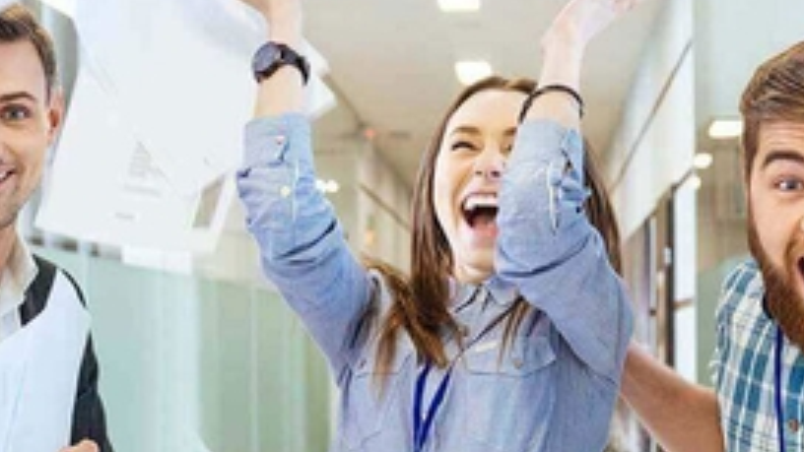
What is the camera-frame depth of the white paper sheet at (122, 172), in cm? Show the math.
Edge pixels: (56, 148), (232, 200)
Real span across the view ≈ 21.0 cm
Span in pixels = √((232 - 56)² + (200 - 148)²) = 184 px
Focal length ≈ 1550 px
Distance = focal length · real span / span in pixels = 1550 · 21.0 / 184 = 176.9 cm
